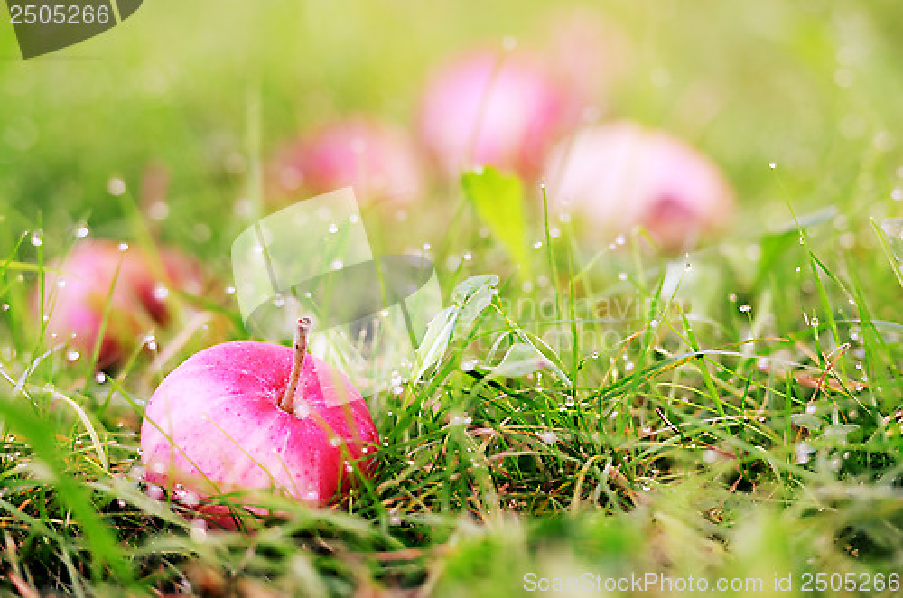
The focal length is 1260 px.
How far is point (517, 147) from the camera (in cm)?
58.7
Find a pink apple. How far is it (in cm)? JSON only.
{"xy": [257, 423], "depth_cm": 32.7}
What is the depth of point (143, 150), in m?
0.574
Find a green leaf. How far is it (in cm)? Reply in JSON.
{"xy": [501, 208], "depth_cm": 43.4}
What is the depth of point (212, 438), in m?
0.325
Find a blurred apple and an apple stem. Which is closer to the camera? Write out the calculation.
Blurred apple: at (640, 185), depth: about 52.7 cm
Apple stem: at (297, 365), depth: about 32.9 cm
Compare the depths: 32.9 < 52.7
Closer to the camera: apple stem
